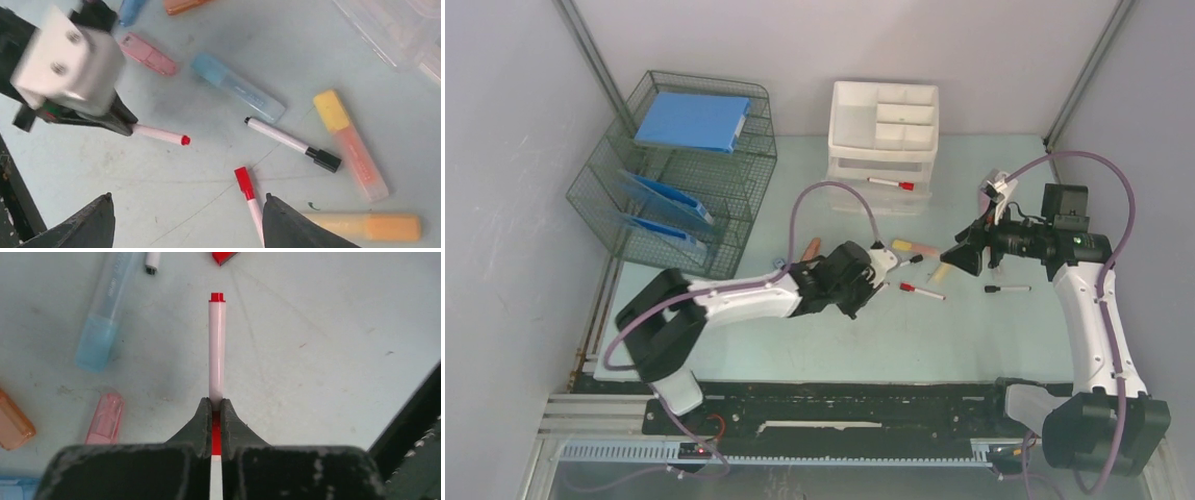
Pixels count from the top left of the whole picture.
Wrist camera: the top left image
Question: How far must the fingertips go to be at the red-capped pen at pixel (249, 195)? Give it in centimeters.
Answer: 21.9 cm

